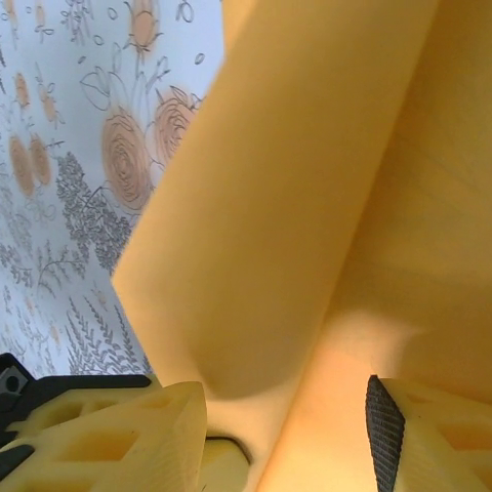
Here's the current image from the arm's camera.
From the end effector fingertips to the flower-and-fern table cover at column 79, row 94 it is 162 mm.
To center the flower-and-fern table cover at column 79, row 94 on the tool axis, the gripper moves 92 mm left and 58 mm up.
